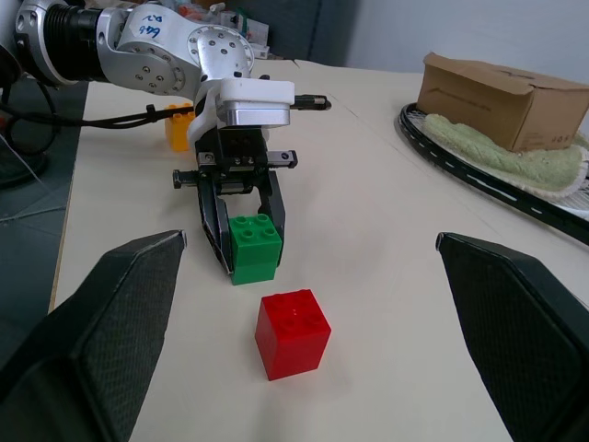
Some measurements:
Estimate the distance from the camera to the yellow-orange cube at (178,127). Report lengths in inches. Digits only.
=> 14.5
